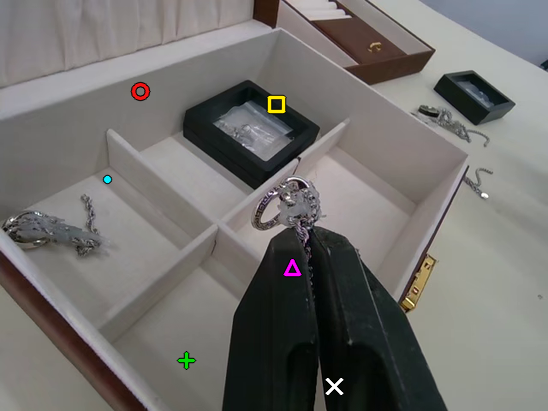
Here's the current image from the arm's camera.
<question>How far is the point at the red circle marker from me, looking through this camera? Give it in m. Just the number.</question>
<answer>0.178</answer>
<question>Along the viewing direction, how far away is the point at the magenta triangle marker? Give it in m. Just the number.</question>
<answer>0.072</answer>
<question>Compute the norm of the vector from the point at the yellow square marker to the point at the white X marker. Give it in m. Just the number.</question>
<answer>0.210</answer>
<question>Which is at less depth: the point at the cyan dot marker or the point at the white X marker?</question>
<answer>point at the white X marker</answer>
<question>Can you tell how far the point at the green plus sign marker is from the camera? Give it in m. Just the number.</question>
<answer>0.146</answer>
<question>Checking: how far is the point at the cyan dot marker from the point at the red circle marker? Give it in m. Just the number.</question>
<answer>0.050</answer>
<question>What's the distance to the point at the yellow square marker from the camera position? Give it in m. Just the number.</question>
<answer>0.244</answer>
